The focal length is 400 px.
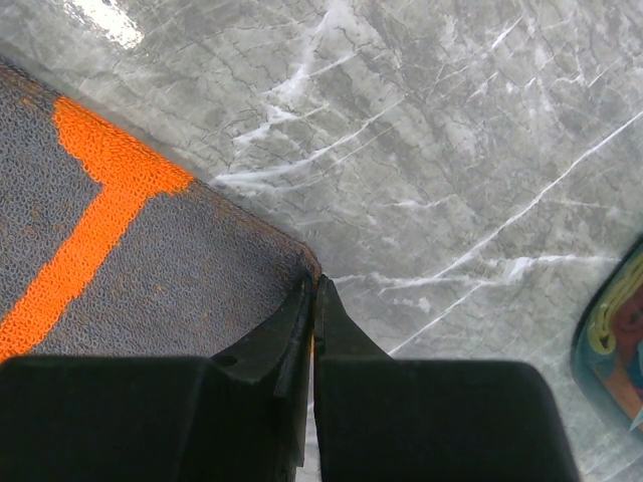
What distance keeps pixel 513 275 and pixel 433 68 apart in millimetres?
110

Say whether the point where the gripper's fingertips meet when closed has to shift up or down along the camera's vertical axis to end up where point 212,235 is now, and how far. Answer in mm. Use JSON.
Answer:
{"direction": "up", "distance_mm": 20}

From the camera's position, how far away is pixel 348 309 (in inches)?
6.58

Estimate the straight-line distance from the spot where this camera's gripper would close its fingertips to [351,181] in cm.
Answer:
4.2

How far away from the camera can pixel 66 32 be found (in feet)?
0.349

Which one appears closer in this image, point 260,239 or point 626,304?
point 260,239

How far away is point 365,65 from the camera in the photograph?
0.139 m

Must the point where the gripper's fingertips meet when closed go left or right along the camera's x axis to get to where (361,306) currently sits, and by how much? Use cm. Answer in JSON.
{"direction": "right", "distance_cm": 1.9}

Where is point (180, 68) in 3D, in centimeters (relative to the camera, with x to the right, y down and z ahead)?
(-4.5, -5.1, 11.9)

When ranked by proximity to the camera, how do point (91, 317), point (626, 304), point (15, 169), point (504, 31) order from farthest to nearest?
point (626, 304), point (504, 31), point (91, 317), point (15, 169)

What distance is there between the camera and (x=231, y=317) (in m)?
0.149

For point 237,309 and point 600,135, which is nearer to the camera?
point 237,309

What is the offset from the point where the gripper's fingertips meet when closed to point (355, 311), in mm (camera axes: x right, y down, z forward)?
(16, 13, 20)

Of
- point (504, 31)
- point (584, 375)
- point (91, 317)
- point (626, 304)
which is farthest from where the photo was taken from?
point (584, 375)

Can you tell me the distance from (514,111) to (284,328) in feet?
0.454

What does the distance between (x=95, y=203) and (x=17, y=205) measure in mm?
20

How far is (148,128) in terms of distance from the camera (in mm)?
120

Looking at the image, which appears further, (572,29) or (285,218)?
(572,29)

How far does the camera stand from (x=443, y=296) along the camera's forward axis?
0.185m

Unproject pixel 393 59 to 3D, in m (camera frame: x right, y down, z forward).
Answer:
(0.023, -0.064, 0.142)

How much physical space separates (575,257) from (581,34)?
10.9cm

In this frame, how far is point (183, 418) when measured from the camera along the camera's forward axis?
31 mm

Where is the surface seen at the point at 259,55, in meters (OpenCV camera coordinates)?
(-0.022, -0.058, 0.125)

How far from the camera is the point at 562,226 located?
7.86 inches

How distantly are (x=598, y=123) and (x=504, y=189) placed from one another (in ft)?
0.196

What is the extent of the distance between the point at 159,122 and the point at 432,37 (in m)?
0.101

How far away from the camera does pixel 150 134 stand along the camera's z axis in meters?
0.121
